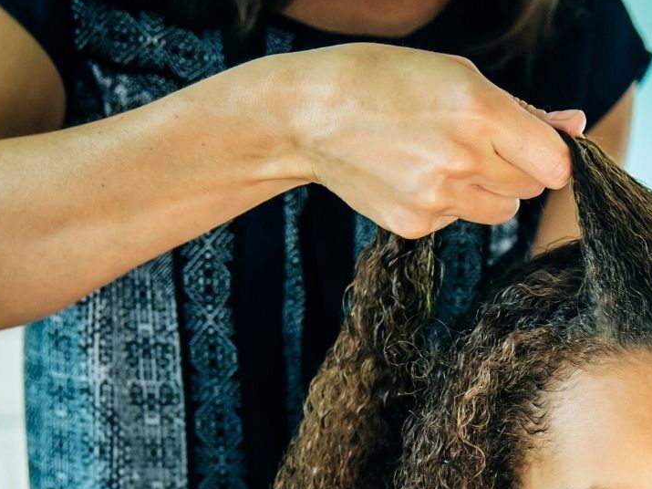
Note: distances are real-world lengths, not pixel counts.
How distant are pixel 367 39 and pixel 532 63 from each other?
15cm

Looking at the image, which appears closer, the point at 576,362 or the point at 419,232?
the point at 419,232

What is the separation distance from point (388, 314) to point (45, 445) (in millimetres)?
308

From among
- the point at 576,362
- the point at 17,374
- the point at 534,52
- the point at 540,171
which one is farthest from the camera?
the point at 17,374

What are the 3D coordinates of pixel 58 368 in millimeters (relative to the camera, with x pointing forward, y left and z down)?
(745, 209, 97)

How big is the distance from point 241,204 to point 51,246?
113 millimetres

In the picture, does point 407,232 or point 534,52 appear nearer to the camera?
point 407,232

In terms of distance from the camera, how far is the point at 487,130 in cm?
47

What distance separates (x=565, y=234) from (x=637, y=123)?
90 centimetres

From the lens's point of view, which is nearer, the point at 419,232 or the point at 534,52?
the point at 419,232

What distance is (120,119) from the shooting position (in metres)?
0.55

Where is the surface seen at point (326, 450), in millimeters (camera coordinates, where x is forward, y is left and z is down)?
(699, 0, 149)

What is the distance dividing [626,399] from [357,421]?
19 centimetres

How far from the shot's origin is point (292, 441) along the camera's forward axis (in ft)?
2.43

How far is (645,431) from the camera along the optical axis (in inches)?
24.5

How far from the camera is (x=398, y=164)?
0.49 m

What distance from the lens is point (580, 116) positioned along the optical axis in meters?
0.56

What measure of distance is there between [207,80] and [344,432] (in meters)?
0.29

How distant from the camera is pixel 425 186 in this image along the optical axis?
491 mm

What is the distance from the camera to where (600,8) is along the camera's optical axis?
2.77ft

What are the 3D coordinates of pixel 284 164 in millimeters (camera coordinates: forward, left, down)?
(529, 23, -44)

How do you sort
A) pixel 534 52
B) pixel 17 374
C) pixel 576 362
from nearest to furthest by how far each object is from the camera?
pixel 576 362 < pixel 534 52 < pixel 17 374

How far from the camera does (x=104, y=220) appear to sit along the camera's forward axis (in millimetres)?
551
